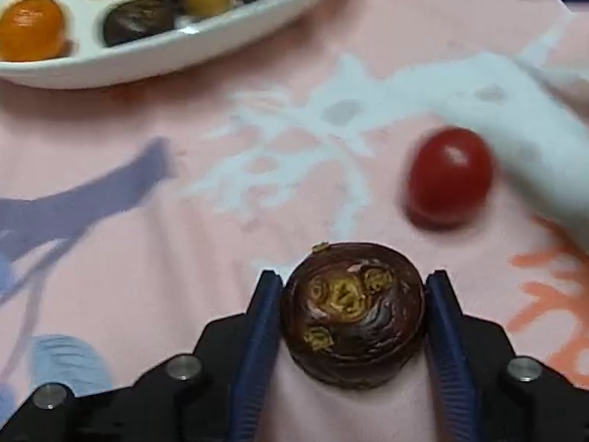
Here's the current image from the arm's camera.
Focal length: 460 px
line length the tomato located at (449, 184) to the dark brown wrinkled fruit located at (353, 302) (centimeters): 5.1
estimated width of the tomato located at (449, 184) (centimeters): 2.8
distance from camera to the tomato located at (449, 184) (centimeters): 14.1
